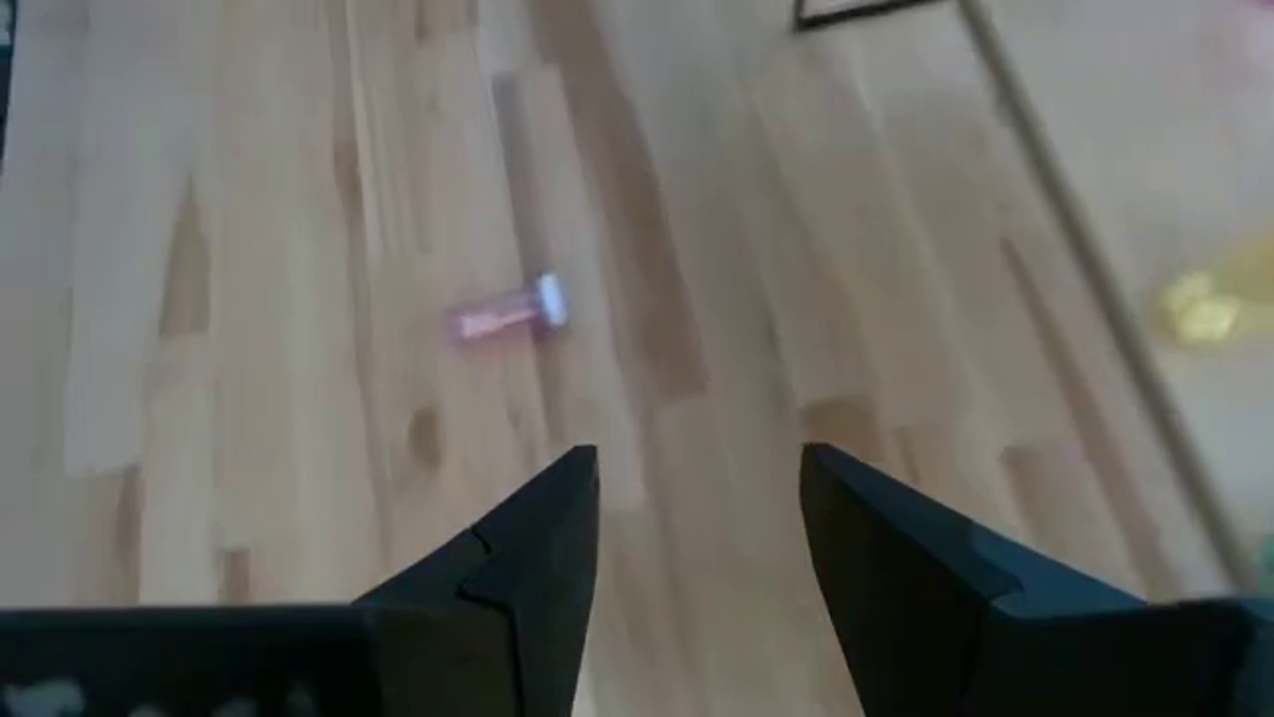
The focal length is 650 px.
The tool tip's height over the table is 22.5 cm.
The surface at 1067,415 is 0.0 cm above the table.
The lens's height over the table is 33.5 cm.
